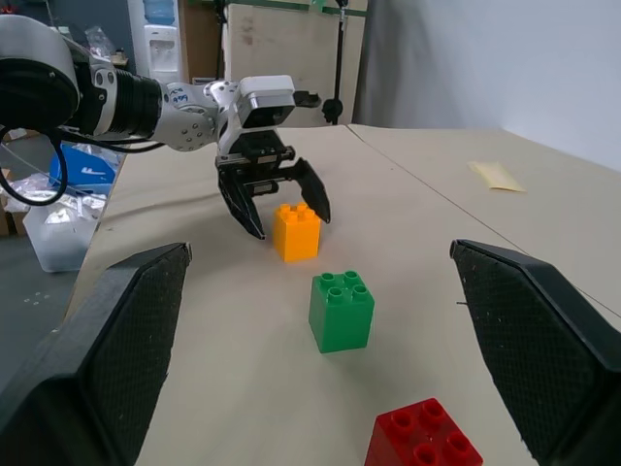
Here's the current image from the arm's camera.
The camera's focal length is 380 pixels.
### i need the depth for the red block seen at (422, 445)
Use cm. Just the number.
14.3

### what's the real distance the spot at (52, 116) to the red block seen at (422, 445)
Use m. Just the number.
0.304

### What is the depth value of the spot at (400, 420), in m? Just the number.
0.155

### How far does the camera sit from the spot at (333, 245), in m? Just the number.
0.357

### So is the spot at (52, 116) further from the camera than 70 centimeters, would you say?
No

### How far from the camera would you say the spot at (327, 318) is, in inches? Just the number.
9.0

